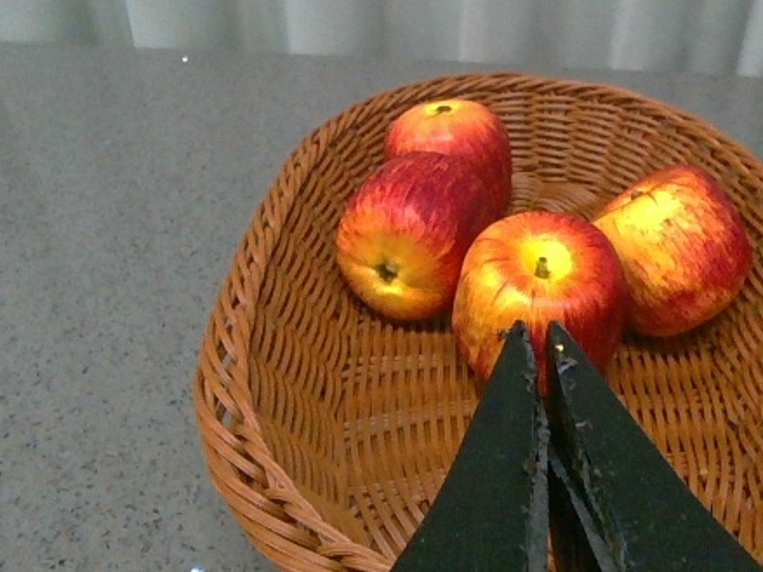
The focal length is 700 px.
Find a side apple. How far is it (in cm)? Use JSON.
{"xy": [412, 219], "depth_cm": 28.4}
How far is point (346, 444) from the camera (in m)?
0.26
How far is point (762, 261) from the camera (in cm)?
30.4
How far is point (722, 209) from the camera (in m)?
0.28
